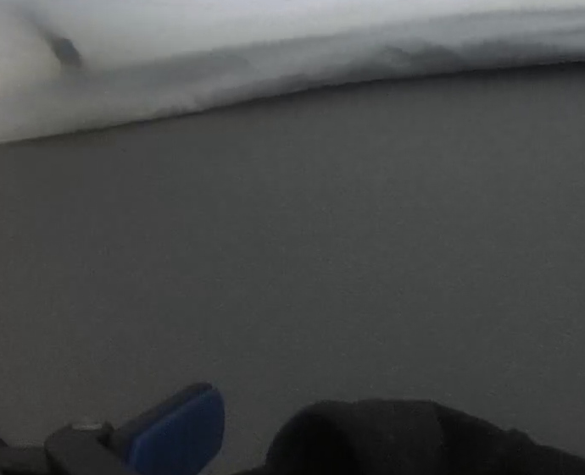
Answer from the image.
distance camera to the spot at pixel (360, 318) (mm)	230
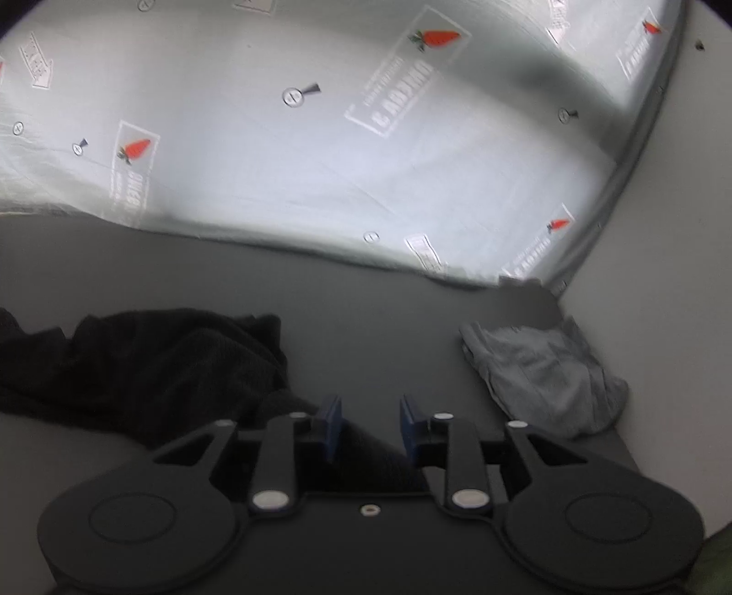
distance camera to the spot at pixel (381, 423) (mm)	400
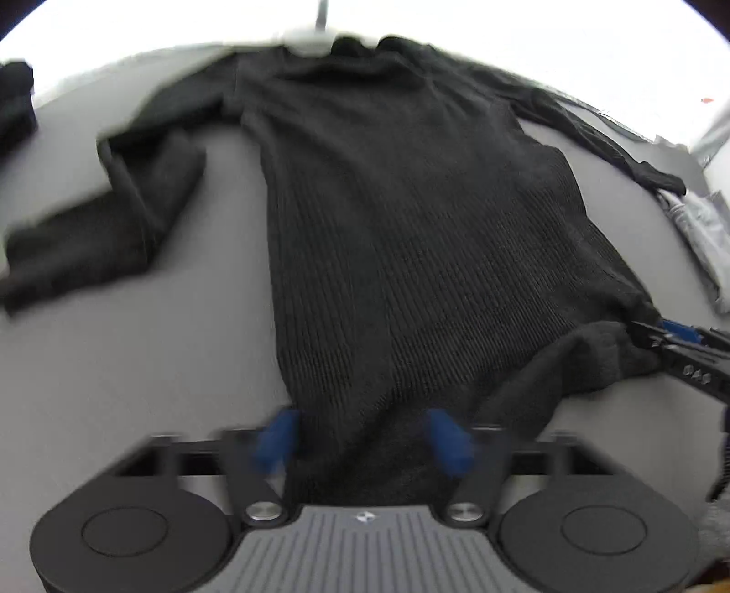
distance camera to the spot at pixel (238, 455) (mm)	81
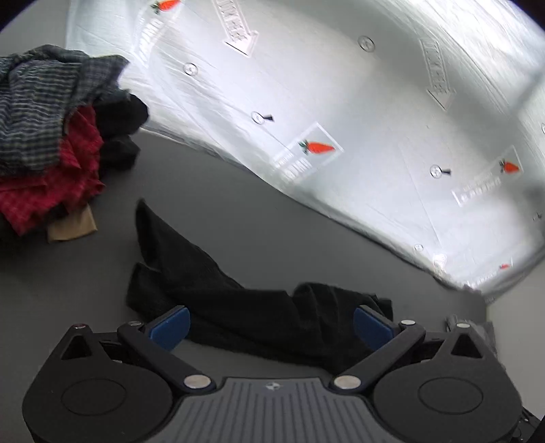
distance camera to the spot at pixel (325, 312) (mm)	431
